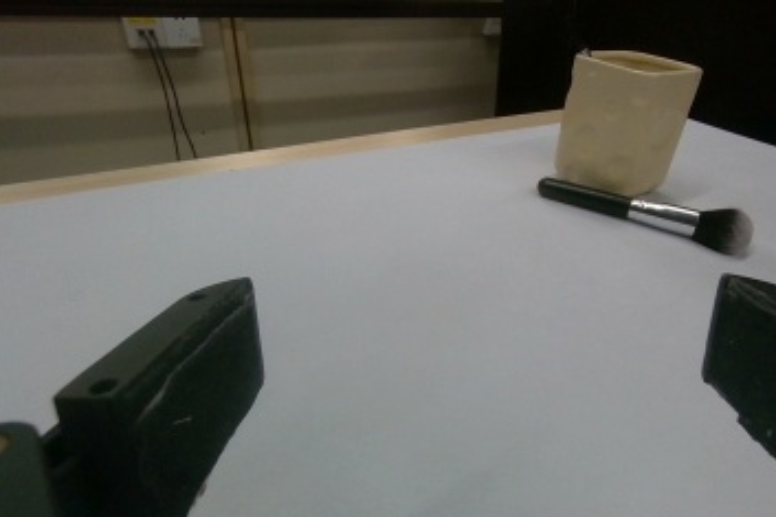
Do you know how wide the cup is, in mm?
96 mm or so.
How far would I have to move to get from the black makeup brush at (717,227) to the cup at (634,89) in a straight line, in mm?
That's roughly 121 mm.
